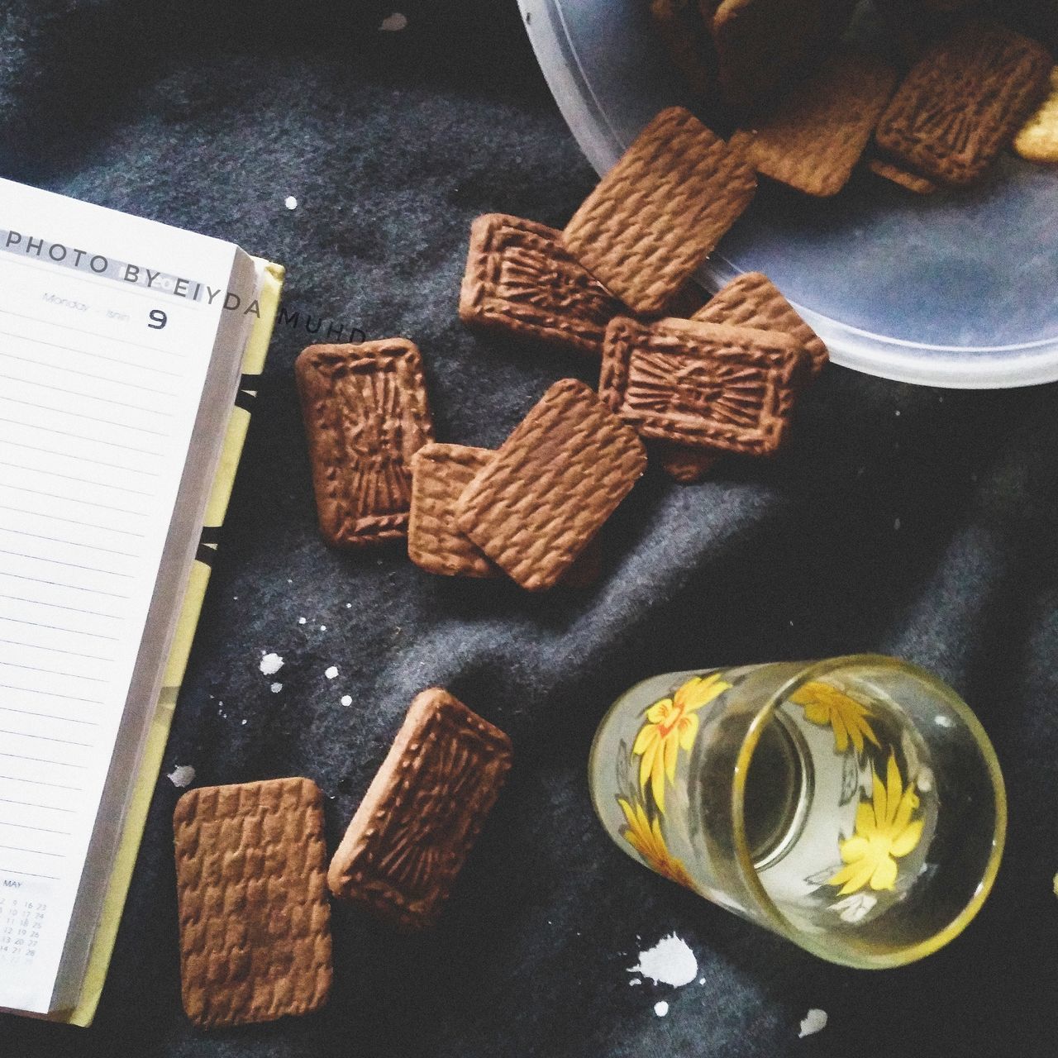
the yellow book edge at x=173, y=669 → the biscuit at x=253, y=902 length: 0.06 m.
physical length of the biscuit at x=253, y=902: 0.06 m.
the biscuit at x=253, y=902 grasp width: 0.04 m.
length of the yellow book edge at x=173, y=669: 0.19 m.
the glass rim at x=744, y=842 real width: 0.07 m.
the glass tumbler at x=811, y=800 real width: 0.06 m.
